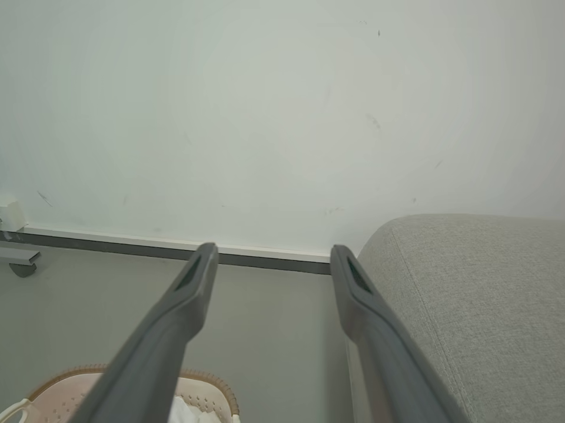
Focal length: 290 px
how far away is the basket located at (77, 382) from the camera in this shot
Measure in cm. 39.4 centimetres
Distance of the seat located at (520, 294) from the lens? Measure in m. 0.278 metres
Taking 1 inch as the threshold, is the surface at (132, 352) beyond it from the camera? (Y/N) Y
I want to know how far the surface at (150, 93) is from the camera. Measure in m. 0.661 metres
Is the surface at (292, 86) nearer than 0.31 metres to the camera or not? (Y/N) N
